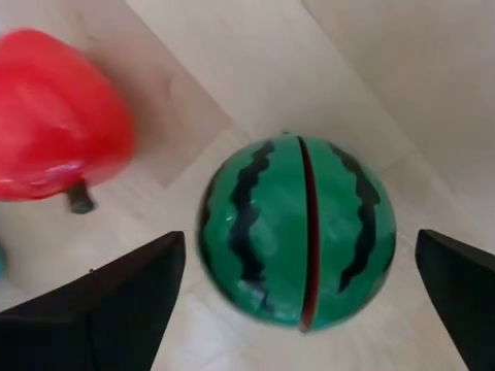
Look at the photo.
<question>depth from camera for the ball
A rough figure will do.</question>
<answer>Around 8 centimeters.</answer>
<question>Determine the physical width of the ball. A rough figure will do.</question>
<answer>Around 5 centimeters.</answer>
